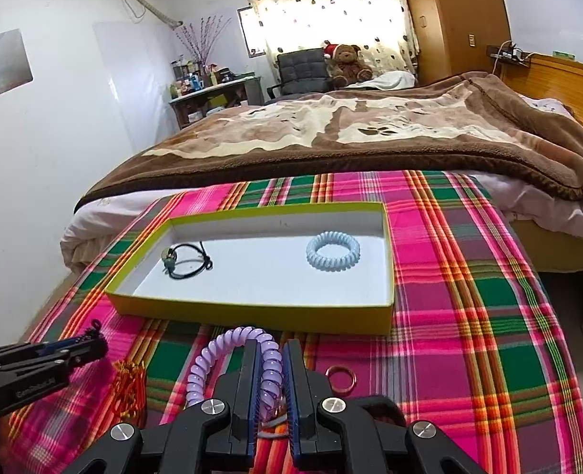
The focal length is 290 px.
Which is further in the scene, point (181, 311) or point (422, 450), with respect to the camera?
point (181, 311)

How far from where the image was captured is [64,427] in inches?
6.11

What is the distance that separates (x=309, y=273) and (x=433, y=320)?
0.12 m

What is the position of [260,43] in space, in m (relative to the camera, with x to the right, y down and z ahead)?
(-0.243, -1.819, 2.292)

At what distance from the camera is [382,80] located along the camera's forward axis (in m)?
2.11

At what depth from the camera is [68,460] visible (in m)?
0.13

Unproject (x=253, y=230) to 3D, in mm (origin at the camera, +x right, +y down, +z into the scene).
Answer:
(-45, -9, 351)

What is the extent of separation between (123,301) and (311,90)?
2.39 metres

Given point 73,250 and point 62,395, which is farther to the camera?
point 73,250

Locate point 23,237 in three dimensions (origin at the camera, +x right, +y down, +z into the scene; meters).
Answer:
(-1.298, -0.053, 0.991)

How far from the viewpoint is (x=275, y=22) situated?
7.076ft

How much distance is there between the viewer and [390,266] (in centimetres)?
22.9

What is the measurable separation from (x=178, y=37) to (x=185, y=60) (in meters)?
0.29

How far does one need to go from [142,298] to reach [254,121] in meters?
1.19

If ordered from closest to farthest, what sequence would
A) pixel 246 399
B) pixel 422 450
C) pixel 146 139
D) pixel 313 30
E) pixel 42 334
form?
pixel 422 450 → pixel 246 399 → pixel 42 334 → pixel 146 139 → pixel 313 30

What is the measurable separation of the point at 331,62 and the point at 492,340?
8.474ft

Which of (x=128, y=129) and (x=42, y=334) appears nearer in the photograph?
(x=42, y=334)

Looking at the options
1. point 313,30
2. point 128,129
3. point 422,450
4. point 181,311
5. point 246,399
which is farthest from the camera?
point 313,30

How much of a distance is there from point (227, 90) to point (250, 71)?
1.029 feet

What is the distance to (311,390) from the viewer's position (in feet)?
0.25

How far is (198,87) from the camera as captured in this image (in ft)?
7.62

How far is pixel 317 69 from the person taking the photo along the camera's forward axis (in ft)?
7.23

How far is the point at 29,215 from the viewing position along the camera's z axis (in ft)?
3.38
